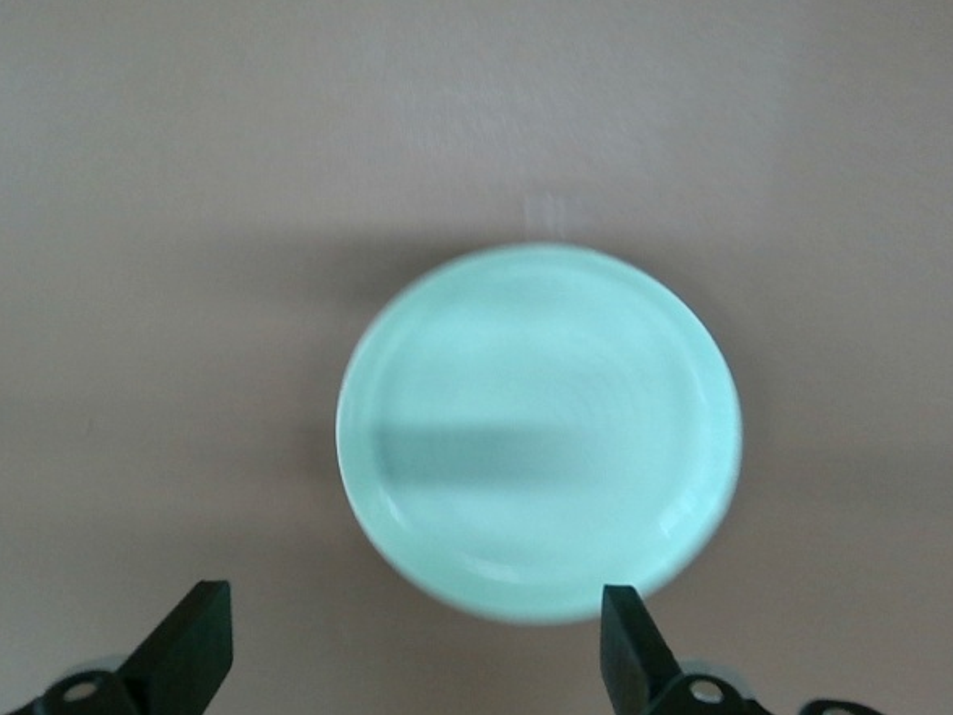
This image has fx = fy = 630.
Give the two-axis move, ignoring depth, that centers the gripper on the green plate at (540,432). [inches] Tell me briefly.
2.0 inches to the right and 0.6 inches up should do it.
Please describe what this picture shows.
The picture shows a pale green plate on a plain brownish-grey surface, with two dark gripper fingers visible at the bottom edge.
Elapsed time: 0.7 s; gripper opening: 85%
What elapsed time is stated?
0.7 s
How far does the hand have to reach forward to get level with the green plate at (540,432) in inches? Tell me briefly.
5.8 inches or so.
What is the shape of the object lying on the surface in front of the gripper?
The object is round.
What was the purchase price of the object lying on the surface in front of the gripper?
The purchase price cannot be determined from the photo.
